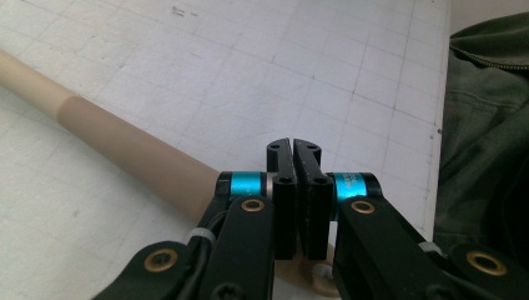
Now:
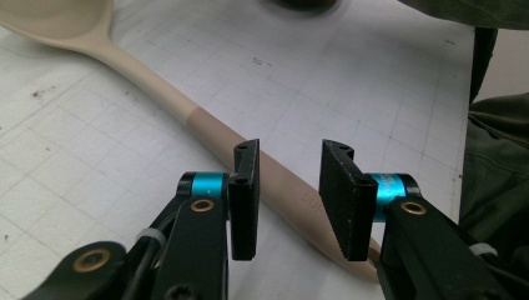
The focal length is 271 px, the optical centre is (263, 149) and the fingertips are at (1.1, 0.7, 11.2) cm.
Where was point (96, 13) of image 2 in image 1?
out of view
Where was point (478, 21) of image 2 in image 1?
out of view
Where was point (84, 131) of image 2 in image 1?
out of view
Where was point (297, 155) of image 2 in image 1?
[234, 134]
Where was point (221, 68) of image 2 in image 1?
[129, 27]
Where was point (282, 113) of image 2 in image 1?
[213, 79]
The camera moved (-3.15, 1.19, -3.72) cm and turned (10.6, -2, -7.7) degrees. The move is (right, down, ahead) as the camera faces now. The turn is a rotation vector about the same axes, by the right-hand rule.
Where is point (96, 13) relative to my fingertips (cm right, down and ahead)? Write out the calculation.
In image 1: out of view, so can't triangulate
Depth ≈ 20.2 cm
Right of the camera ≈ -12.6 cm
Down from the camera ≈ -10.3 cm
From the fingertips = (right, down, depth) - fingertips = (-12.6, -10.3, 20.2) - (1.1, 0.7, 11.2) = (-13.7, -11.0, 9.0) cm
Between the fingers? no
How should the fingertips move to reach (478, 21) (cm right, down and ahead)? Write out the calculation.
In image 1: out of view, so can't triangulate
Depth ≈ 21.0 cm
Right of the camera ≈ 16.9 cm
Down from the camera ≈ -10.0 cm
From the fingertips = (right, down, depth) - fingertips = (16.9, -10.0, 21.0) - (1.1, 0.7, 11.2) = (15.8, -10.7, 9.8) cm
Between the fingers? no
